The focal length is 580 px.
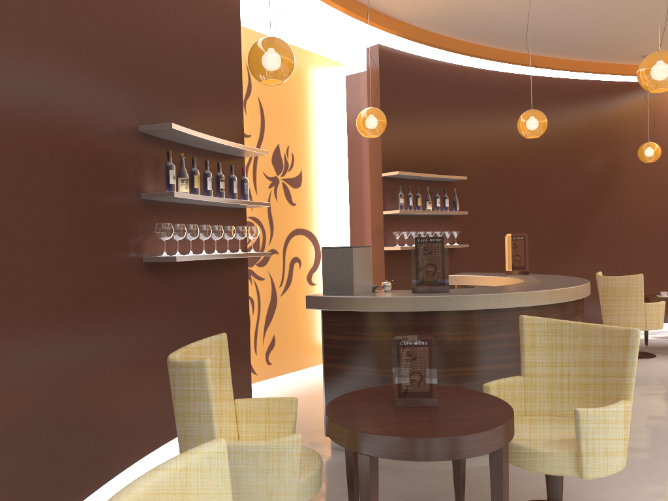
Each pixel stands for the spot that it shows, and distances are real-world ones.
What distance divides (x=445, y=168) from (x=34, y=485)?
6.01m

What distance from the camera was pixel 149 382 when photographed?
3.86 metres

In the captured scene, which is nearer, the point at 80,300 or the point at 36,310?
the point at 36,310

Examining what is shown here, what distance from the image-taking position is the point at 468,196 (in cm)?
776

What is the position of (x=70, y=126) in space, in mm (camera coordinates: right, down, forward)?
(-1424, -667, 3122)

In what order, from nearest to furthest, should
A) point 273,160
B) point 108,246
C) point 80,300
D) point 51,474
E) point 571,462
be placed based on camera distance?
point 571,462, point 51,474, point 80,300, point 108,246, point 273,160

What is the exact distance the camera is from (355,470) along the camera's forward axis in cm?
297

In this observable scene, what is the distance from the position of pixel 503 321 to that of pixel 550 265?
194 inches

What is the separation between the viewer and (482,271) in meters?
7.88

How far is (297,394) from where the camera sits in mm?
5669

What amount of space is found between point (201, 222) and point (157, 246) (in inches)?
23.3

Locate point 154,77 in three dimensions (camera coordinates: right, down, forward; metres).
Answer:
(-1.25, -1.20, 4.01)

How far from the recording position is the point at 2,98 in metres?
2.58

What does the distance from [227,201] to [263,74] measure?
117 centimetres

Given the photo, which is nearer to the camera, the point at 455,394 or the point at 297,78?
the point at 455,394

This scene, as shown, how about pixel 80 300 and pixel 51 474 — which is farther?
pixel 80 300

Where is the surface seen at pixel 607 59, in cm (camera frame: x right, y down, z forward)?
(393, -274, 831)

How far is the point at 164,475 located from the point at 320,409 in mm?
4050

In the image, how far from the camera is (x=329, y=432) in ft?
8.55

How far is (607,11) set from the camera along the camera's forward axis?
653 centimetres

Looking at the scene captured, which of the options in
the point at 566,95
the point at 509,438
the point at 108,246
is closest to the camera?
the point at 509,438

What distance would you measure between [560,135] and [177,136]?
6.30m

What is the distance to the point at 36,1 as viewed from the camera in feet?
9.37
